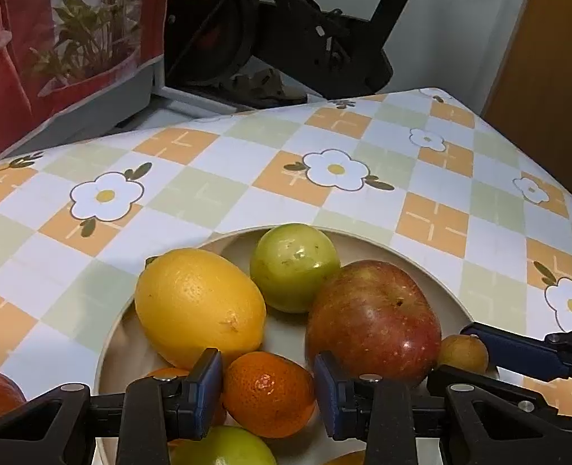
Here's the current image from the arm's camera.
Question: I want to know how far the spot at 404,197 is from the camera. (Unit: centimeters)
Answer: 32.6 cm

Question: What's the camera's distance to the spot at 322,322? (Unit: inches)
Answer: 6.8 in

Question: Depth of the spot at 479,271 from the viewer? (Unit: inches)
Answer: 10.9 in

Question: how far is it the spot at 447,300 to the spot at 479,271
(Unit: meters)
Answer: 0.072 m

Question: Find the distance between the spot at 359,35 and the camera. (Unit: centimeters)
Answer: 99.0 cm

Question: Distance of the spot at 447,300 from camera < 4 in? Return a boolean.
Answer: false

